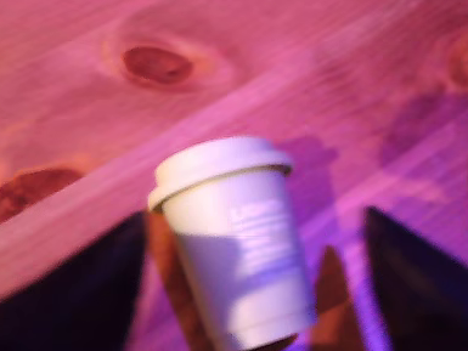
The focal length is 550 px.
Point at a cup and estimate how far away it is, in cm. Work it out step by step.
Location: (220, 196)
Edges: (201, 143), (288, 334)
Span in pixels = √((288 − 201)² + (334 − 143)²) = 210 px
True span ≈ 4.2 cm
Depth = focal length × true span ÷ span in pixels = 550 × 4.2 ÷ 210 = 11.0 cm
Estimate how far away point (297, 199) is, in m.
0.150
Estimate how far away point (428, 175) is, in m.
0.155
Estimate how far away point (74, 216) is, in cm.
14.5
